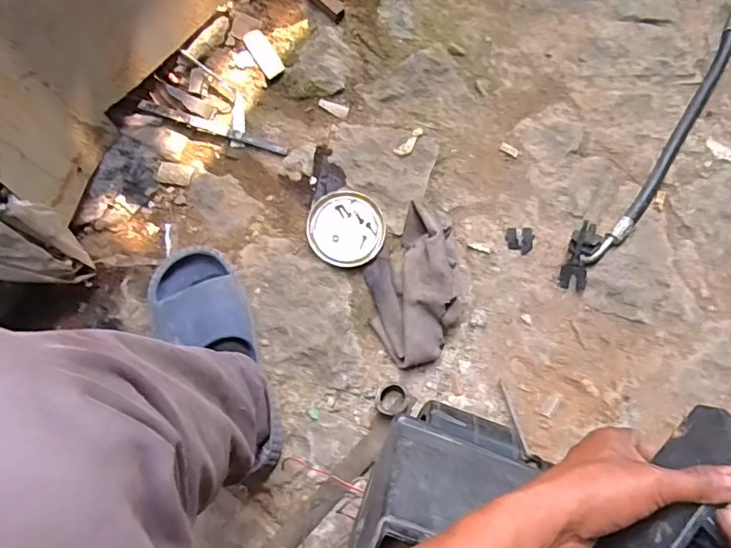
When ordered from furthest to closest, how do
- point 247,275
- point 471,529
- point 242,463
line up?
point 247,275 → point 242,463 → point 471,529

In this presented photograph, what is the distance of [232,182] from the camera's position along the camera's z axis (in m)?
0.750

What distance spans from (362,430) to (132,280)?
368mm

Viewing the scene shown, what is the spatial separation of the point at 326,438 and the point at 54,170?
47.3cm

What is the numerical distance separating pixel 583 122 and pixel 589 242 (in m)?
0.192

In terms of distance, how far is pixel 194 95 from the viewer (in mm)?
766

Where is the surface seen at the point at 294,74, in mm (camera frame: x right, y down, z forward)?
(-102, -288, 770)

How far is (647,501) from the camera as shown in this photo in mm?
341

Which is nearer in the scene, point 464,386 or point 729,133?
point 464,386

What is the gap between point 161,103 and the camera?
753 mm

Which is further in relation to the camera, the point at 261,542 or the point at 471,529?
the point at 261,542

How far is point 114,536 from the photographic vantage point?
194mm

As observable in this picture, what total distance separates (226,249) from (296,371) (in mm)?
196

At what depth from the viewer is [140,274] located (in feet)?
2.381

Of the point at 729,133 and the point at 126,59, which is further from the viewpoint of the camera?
the point at 729,133

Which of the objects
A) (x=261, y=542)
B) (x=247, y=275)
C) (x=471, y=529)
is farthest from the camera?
(x=247, y=275)

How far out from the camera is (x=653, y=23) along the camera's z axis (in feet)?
2.561

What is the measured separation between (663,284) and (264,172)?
1.885ft

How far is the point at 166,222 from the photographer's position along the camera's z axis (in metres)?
0.731

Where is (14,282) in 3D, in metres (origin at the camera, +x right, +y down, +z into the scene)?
(-0.418, 0.011, 0.636)

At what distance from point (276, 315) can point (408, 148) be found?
11.56 inches

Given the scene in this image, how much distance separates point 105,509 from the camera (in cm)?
19.4

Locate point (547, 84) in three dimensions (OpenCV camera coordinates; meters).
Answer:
(0.271, -0.281, 0.794)
